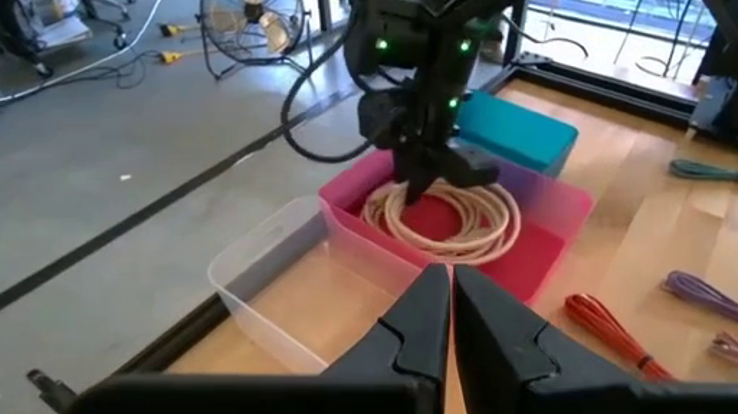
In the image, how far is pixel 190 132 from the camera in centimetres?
232.8

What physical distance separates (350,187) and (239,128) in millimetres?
1920

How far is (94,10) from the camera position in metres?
3.188

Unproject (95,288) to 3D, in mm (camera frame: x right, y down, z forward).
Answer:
(-909, 271, 1616)

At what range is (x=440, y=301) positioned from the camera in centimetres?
8.3

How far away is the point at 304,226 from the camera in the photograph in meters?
0.503

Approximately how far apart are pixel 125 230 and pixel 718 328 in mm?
1874

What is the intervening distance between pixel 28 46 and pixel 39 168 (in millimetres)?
1121

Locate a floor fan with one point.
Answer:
[251,0]

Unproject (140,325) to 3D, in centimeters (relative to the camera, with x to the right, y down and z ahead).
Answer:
(-70.4, 36.7, 149.0)

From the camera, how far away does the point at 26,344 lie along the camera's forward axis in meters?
1.466

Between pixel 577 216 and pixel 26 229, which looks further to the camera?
pixel 26 229

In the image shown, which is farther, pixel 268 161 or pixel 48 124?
pixel 48 124

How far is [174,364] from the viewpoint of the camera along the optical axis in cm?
44.2

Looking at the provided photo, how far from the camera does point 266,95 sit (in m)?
2.587

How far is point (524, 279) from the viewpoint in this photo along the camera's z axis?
19.62 inches

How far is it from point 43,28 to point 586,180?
3383 millimetres

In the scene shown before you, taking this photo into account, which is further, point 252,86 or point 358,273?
point 252,86
